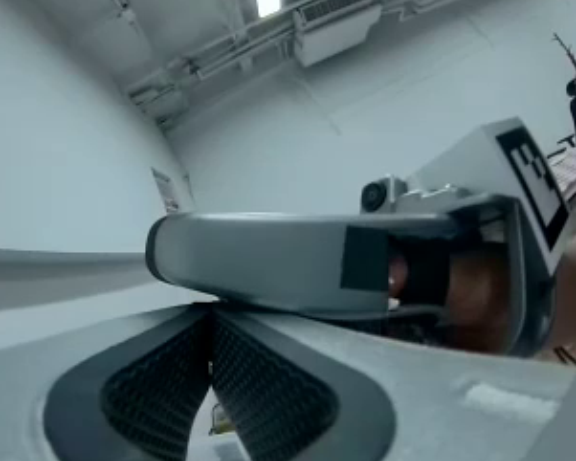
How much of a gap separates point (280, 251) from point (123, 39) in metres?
2.49

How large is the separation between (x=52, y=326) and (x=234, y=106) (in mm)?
2911

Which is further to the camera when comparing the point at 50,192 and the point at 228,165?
the point at 228,165

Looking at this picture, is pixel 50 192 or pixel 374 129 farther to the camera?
pixel 374 129

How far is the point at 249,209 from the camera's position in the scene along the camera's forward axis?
306.4 centimetres

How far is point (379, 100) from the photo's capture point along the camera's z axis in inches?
121.92

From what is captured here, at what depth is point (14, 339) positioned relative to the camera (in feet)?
2.19

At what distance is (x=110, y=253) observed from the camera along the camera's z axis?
47.26 inches

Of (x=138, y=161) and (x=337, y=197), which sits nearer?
(x=138, y=161)

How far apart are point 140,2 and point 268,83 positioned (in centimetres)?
176.0

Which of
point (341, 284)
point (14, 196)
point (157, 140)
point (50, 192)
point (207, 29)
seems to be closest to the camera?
point (341, 284)

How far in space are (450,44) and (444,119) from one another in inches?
42.97

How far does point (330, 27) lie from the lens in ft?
8.18

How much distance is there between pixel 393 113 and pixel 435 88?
2.151 ft

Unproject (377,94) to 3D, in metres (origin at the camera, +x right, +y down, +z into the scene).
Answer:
(1.089, -1.490, 3.100)

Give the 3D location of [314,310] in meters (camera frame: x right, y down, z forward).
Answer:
(0.008, 0.023, 0.084)

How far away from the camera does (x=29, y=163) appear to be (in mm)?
801

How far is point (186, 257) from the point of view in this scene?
82 millimetres

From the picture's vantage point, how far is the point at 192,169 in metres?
3.08

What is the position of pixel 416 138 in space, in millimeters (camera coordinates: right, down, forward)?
(1446, -945, 3081)

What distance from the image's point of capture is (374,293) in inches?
3.43

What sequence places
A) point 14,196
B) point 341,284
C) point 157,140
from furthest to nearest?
point 157,140 → point 14,196 → point 341,284

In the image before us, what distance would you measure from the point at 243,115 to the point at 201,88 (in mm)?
591
